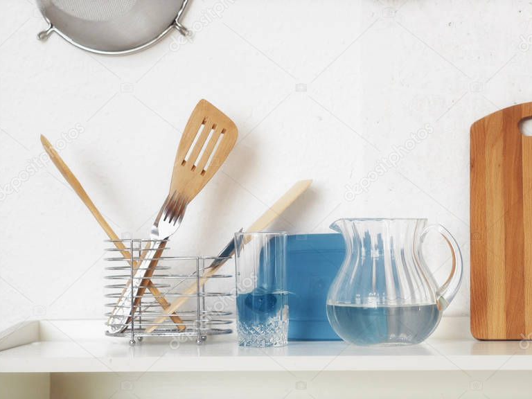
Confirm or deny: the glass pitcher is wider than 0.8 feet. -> No.
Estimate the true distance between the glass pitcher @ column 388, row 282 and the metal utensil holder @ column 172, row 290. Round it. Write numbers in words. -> One foot.
